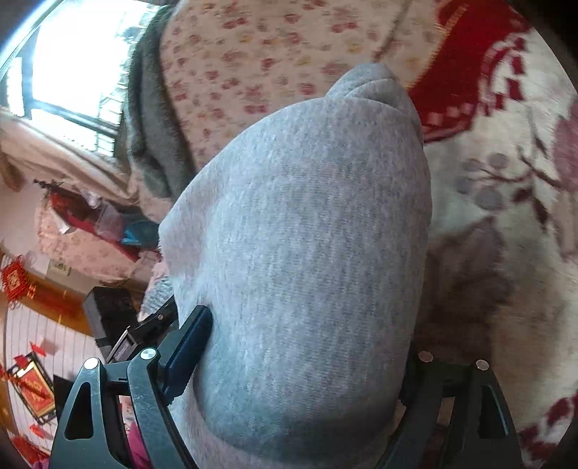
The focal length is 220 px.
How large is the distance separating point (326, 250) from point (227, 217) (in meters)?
0.048

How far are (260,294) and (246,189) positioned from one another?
4.2cm

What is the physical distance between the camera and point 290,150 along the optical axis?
80mm

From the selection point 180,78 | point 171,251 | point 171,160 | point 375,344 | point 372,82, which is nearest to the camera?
point 375,344

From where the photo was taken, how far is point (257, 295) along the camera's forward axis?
3.03 inches

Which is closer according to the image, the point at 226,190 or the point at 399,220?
the point at 399,220

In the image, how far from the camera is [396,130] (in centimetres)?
7.3

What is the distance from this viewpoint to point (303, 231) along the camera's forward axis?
0.237 feet

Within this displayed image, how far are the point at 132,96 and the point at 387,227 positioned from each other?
746mm

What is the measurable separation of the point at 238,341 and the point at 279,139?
82 mm

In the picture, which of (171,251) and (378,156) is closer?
(378,156)

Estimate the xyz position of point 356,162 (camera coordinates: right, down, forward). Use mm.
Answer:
(25, -30, 71)

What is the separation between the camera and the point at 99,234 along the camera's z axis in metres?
0.892

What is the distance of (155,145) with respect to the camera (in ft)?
1.860

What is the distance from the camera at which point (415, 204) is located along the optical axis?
0.069 metres

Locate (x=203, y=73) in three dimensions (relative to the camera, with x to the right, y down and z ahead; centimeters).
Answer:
(-19.2, -40.7, 37.1)

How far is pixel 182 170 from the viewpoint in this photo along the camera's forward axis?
58.9 cm

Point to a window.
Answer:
(72, 61)
